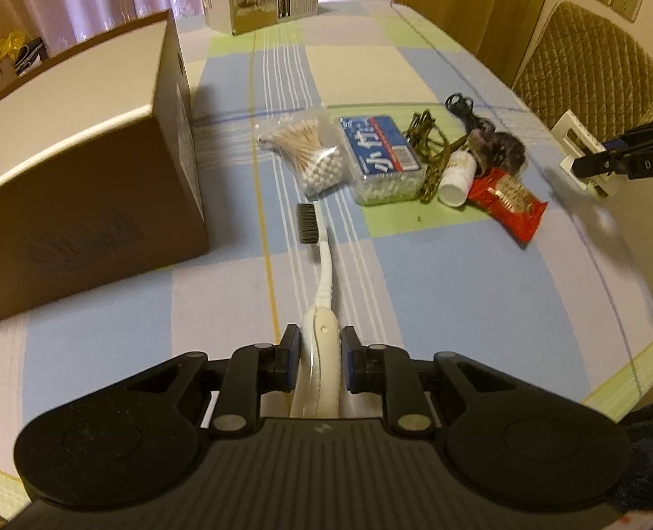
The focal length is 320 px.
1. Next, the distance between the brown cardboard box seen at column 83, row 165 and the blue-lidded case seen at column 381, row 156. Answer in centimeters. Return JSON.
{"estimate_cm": 20.3}
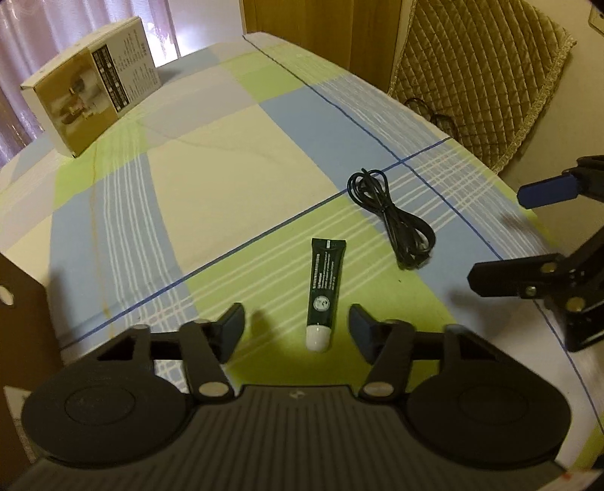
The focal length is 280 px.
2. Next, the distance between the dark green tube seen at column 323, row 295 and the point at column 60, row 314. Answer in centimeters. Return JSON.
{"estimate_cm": 23.5}
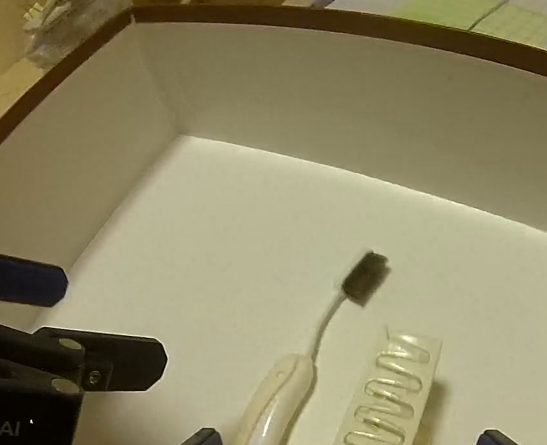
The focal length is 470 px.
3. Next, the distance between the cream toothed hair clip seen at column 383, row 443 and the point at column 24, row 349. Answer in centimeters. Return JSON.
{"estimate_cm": 13.1}
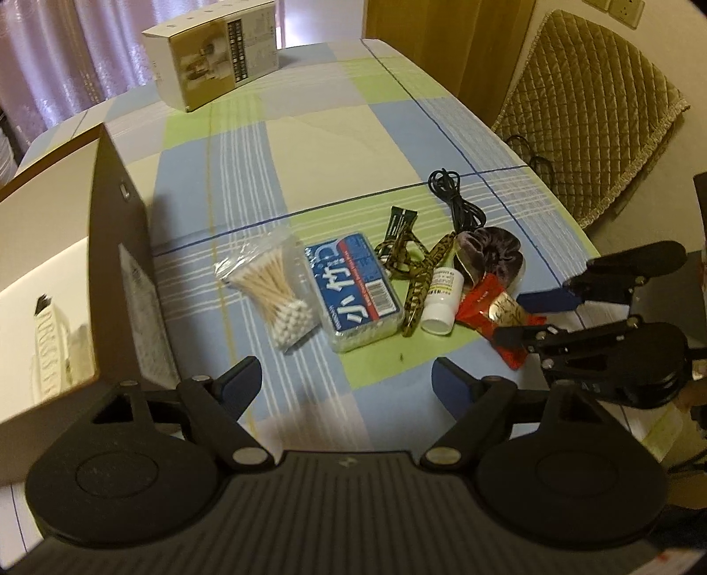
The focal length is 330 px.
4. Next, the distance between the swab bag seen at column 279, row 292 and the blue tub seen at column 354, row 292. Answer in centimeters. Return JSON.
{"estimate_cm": 5.6}
